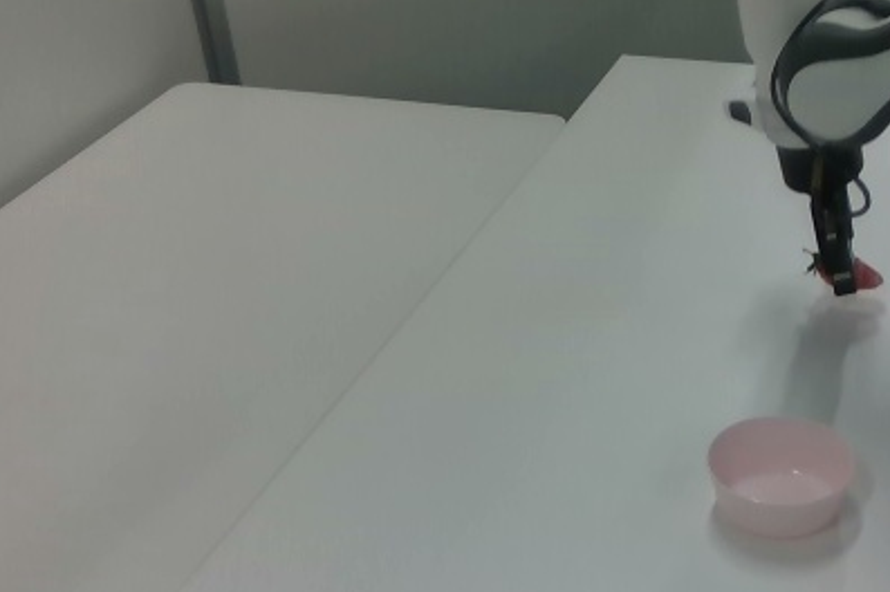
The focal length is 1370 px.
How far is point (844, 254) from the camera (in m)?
1.266
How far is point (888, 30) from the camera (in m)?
1.009
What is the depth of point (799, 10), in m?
1.127
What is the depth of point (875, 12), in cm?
105.8
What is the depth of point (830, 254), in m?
1.266
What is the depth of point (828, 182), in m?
1.242
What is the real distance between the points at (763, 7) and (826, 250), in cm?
23.7
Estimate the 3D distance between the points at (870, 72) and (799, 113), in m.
0.069
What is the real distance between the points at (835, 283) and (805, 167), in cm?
14.3
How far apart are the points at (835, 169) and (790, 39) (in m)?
0.141
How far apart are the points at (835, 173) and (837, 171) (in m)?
0.003
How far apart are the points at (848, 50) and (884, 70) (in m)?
0.031
